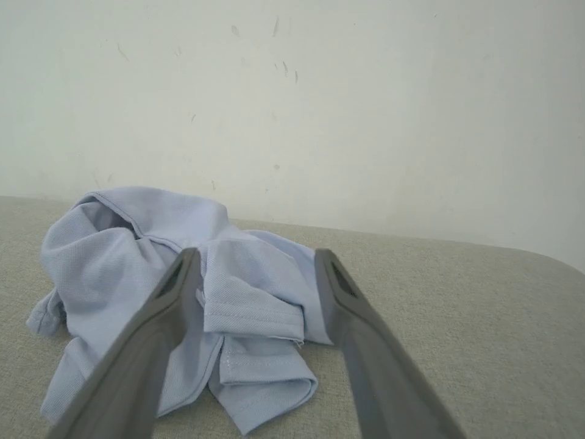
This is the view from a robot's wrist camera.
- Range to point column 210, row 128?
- 21 inches
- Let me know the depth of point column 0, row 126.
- 22 inches
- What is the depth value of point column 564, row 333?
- 12 inches
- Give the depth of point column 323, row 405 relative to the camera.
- 8 inches
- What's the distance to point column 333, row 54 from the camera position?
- 18 inches
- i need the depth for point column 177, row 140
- 21 inches
